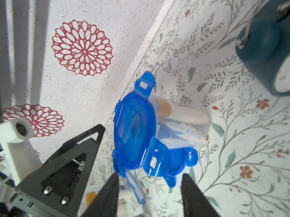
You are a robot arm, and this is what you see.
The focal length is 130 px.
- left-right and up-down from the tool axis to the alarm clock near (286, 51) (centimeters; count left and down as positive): -11.0, -8.0
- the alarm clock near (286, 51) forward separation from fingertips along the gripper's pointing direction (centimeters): 5.2
